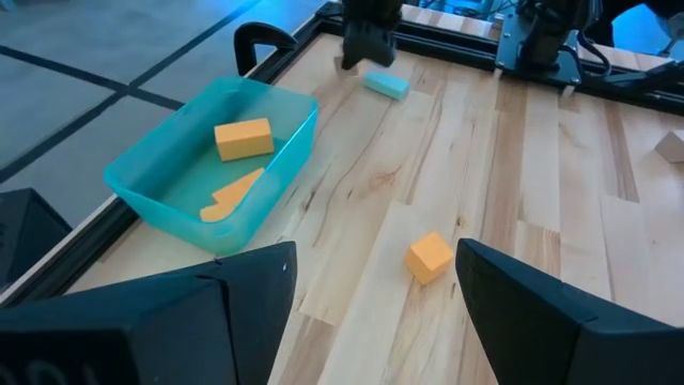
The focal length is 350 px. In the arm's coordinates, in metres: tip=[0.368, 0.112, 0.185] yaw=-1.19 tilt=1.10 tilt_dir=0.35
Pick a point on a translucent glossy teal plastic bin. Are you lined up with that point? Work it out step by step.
Translucent glossy teal plastic bin: at (160, 183)
Where the gripper would land if lowered straight down: below the image
Gap right in the image ≈ -0.189 m
Gap up in the image ≈ 0.187 m
Image right, in the arm's axes = (cos(yaw), sin(yaw)) = (cos(-1.19), sin(-1.19)) = (0.372, -0.928)
Image up, in the arm's axes = (-sin(yaw), cos(yaw)) = (0.928, 0.372)
Move = gap right × image right + gap up × image up = -0.189 × (0.372, -0.928) + 0.187 × (0.928, 0.372) = (0.103, 0.245) m
New position = tip + move = (0.368, 0.112) + (0.103, 0.245) = (0.471, 0.357) m
Length of the move = √(0.103² + 0.245²) = 0.266 m
Lined up (within 0.02 m)? 0.266 ≥ 0.02, so no
